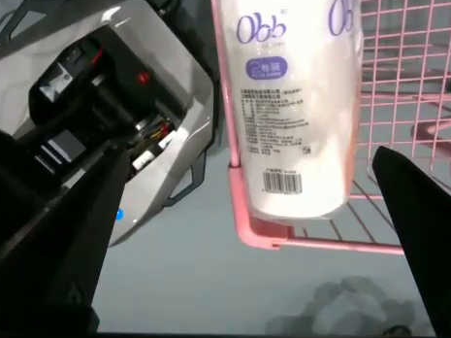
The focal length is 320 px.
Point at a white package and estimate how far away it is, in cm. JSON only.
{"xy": [289, 91], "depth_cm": 18.5}
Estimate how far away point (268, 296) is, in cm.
117.1
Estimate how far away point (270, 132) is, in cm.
20.3
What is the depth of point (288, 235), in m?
0.28
